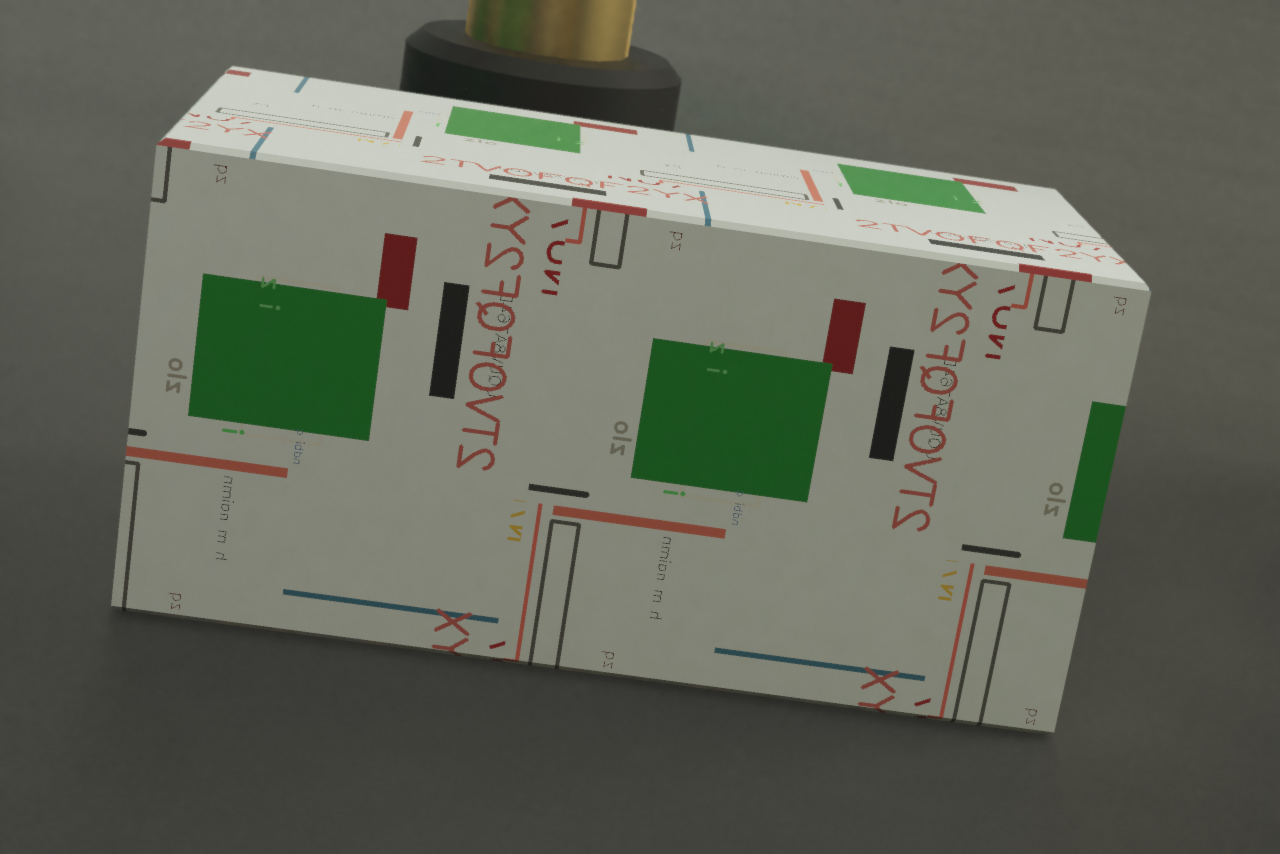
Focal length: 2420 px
So how far away from us is the box @ (620, 401) in this picture, in mm? No need to be exact.
Answer: 313
So how far away from us is the surface at (1171, 645) in this picture, in mm? No need to be exact.
Answer: 371
So how far away from us is the surface at (152, 665) in this picture, in mm? No need to be exact.
Answer: 305
So how far away from us is the surface at (695, 466) in this picture, in mm? No need to be exact.
Answer: 316
So how far away from us is the surface at (475, 582) in this picture, in mm? No need to be exact.
Answer: 320
